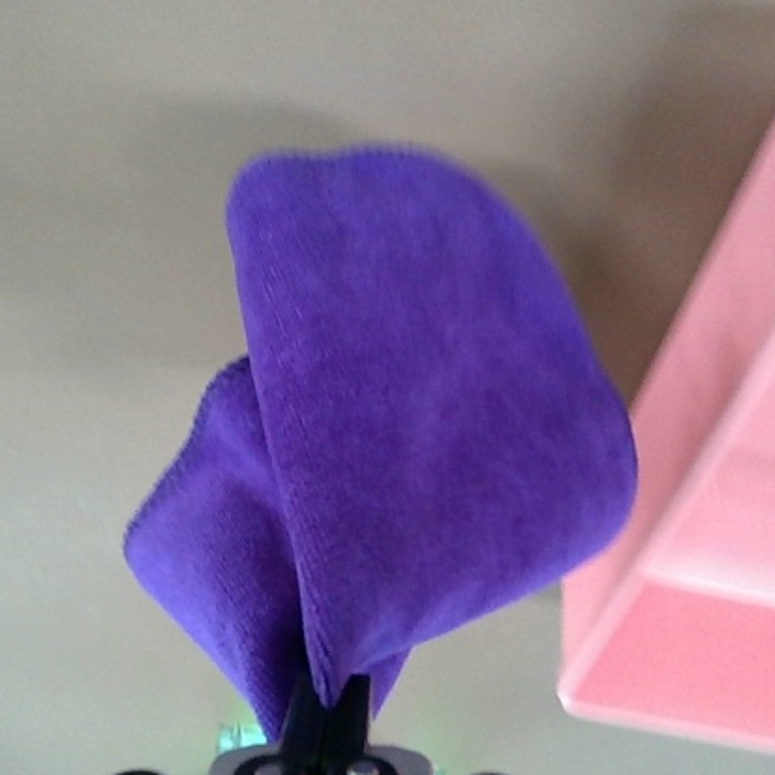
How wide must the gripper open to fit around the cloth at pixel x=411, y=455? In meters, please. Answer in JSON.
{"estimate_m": 0.148}
